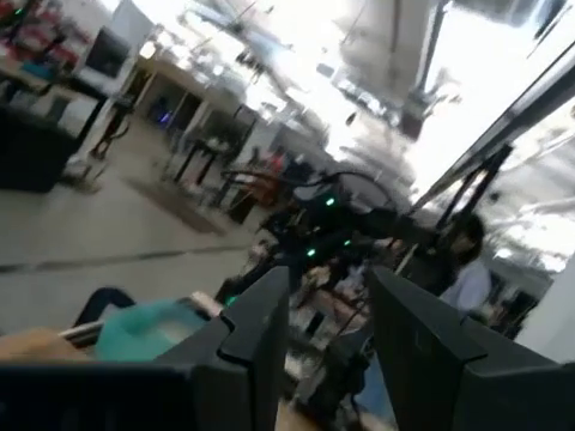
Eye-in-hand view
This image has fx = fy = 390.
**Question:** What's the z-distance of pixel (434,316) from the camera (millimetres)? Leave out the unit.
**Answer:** 74

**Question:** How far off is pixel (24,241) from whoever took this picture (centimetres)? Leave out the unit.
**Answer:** 248.3

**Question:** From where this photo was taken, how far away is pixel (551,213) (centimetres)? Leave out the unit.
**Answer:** 426.4

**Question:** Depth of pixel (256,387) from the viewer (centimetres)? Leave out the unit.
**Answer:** 6.0

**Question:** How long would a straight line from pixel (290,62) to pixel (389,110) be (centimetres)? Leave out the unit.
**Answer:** 139.2

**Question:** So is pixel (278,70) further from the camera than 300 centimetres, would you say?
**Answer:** Yes.

